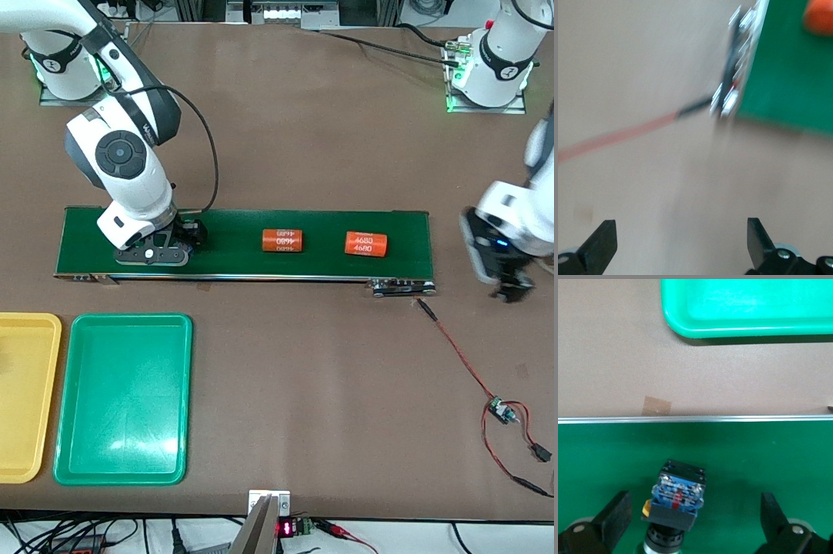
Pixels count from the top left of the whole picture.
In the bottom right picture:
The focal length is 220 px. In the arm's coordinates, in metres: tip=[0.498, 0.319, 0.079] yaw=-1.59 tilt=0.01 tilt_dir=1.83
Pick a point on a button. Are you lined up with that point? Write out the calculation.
Button: pixel (675, 499)
Where the gripper would land: (697, 498)
Gap right in the image ≈ -0.013 m
Gap up in the image ≈ 0.010 m
Image right, in the arm's axes = (cos(yaw), sin(yaw)) = (cos(-1.59), sin(-1.59)) = (-0.019, -1.000)
Image up, in the arm's axes = (-sin(yaw), cos(yaw)) = (1.000, -0.019)
Move = gap right × image right + gap up × image up = -0.013 × (-0.019, -1.000) + 0.010 × (1.000, -0.019) = (0.010, 0.013) m
Goal = tip + move = (0.498, 0.319) + (0.010, 0.013) = (0.508, 0.332) m
Distance to move = √(0.010² + 0.013²) = 0.016 m
Lined up (within 0.02 m)? 0.016 < 0.02, so yes
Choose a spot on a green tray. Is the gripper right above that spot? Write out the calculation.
Green tray: pixel (774, 313)
Where the gripper would land: (697, 498)
Gap right in the image ≈ 0.076 m
Gap up in the image ≈ 0.156 m
Image right, in the arm's axes = (cos(yaw), sin(yaw)) = (cos(-1.59), sin(-1.59)) = (-0.019, -1.000)
Image up, in the arm's axes = (-sin(yaw), cos(yaw)) = (1.000, -0.019)
Move = gap right × image right + gap up × image up = 0.076 × (-0.019, -1.000) + 0.156 × (1.000, -0.019) = (0.155, -0.079) m
Goal = tip + move = (0.498, 0.319) + (0.155, -0.079) = (0.653, 0.240) m
Distance to move = √(0.155² + (-0.079)²) = 0.174 m
Lined up (within 0.02 m)? 0.174 ≥ 0.02, so no
